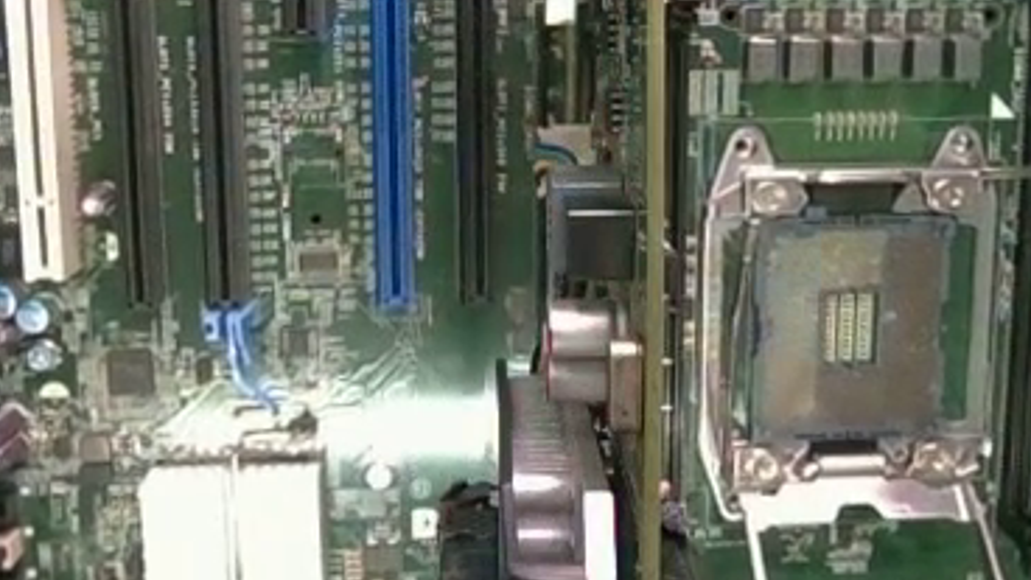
**Question:** Measure the width of the CPU socket from the image.
**Answer:** I'd say 3.1 in.

**Question:** I'm trying to tell which is farther from the camera, the gpu or the CPU socket.
**Answer:** The CPU socket is deeper.

